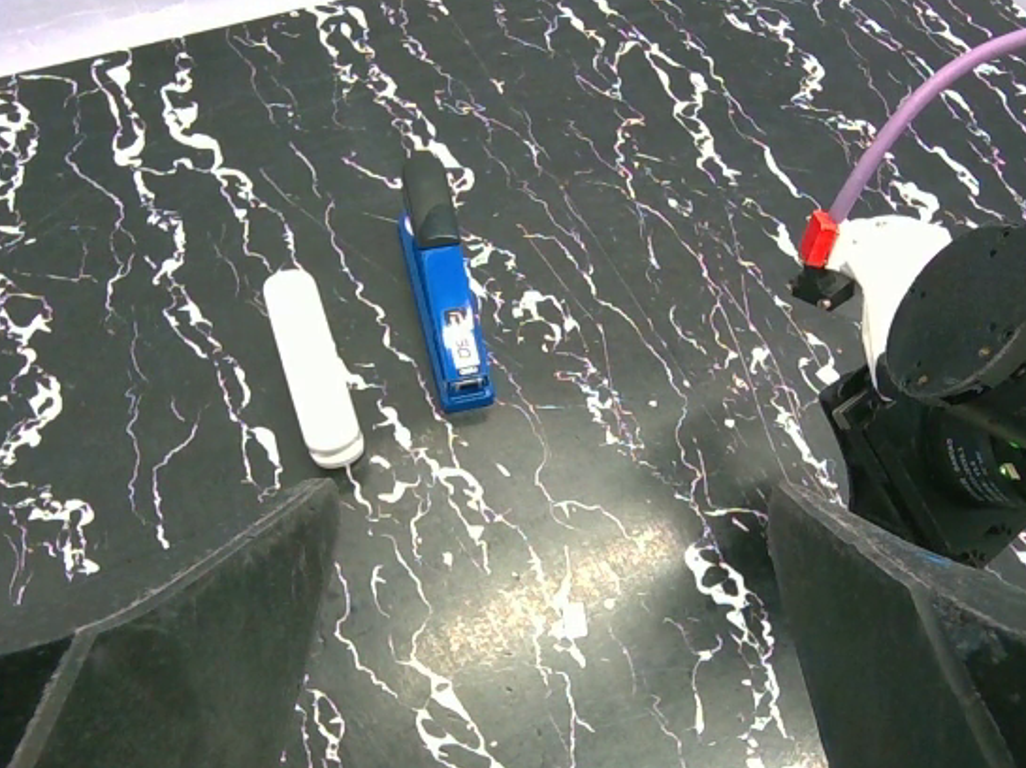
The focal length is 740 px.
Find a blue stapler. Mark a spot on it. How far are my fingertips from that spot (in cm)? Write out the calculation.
Where the fingertips would meet: at (553, 501), depth ≈ 14.9 cm
Blue stapler: at (435, 262), depth ≈ 42.4 cm
Ahead = object depth - fingertip depth = 42.4 - 14.9 = 27.5 cm
Right of the fingertips ≈ -7.1 cm
Down from the fingertips ≈ -10.3 cm
Distance = sqrt(ahead^2 + right^2 + down^2) = sqrt(27.5^2 + (-7.1)^2 + (-10.3)^2) = 30.2 cm
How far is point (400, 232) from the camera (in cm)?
47.8
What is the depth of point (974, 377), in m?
0.210
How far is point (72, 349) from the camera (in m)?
0.425
